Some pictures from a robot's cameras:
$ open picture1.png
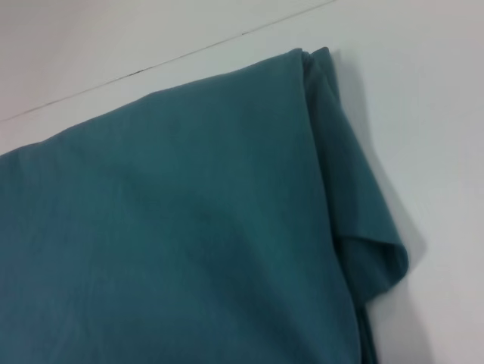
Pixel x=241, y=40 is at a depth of 392 millimeters.
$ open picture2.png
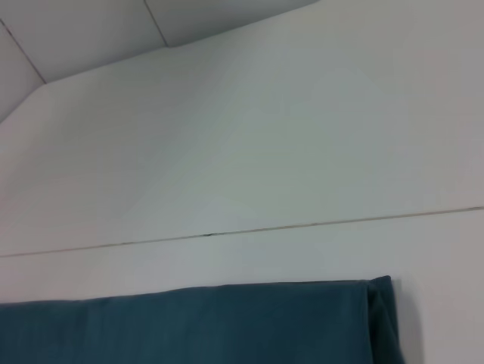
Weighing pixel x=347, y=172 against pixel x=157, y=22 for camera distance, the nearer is pixel x=347, y=172.
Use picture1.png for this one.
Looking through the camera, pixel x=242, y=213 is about 259 millimeters away.
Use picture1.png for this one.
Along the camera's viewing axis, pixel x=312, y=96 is 284 millimeters out.
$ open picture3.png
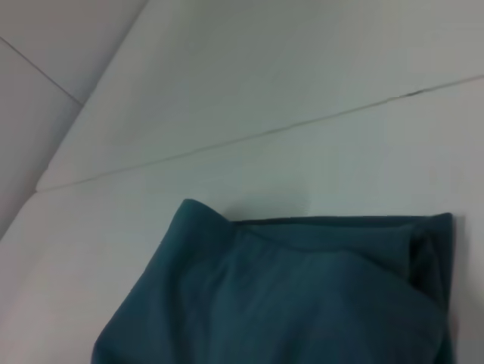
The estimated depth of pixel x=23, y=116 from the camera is 879 millimeters.
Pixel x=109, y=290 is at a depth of 485 millimeters.
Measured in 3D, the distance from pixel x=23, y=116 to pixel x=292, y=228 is 725 millimeters.
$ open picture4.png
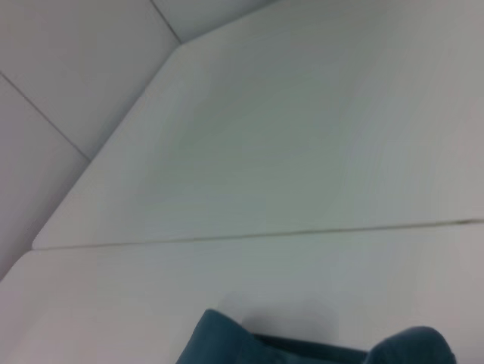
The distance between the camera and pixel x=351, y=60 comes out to 611 millimeters.
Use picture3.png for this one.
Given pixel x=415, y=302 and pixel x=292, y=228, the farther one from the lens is pixel x=292, y=228.
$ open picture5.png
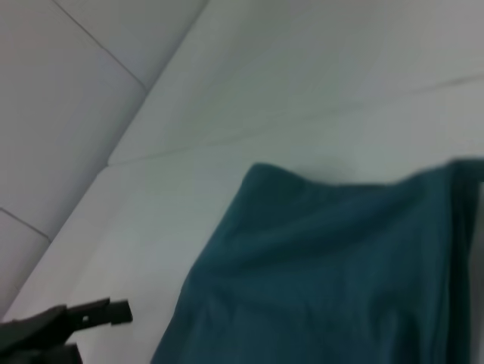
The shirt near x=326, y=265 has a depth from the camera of 343 millimeters.
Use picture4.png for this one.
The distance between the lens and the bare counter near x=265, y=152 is 575 millimeters.
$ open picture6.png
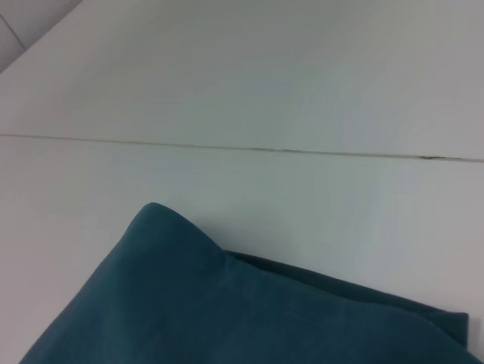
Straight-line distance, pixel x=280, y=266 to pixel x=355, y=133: 135 millimeters.
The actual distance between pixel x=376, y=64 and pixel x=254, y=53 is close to 151 millimeters.
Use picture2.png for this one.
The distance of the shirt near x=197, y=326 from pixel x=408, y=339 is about 159 millimeters.
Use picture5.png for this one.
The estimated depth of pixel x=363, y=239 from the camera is 338 millimeters.
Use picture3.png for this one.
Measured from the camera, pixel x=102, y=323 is 458 millimeters away.
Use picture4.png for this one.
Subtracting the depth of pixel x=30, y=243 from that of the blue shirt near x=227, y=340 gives -501 millimeters.
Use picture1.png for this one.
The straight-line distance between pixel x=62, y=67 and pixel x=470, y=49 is 419 millimeters.
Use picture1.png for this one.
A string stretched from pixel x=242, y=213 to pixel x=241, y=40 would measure 192 millimeters.
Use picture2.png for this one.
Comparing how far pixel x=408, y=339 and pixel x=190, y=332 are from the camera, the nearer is pixel x=408, y=339.
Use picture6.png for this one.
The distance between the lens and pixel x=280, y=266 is 305 millimeters.
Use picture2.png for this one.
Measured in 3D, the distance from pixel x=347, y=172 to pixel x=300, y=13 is 507 millimeters.
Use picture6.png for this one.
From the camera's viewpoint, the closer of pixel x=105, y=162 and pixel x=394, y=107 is pixel x=394, y=107.
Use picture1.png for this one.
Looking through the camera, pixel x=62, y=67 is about 517 millimeters away.
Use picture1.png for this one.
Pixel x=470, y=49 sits 279 millimeters from the camera.
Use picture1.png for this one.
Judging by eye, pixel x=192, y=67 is 402 millimeters from the camera.
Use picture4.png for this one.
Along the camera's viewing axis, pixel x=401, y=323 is 324 millimeters out.
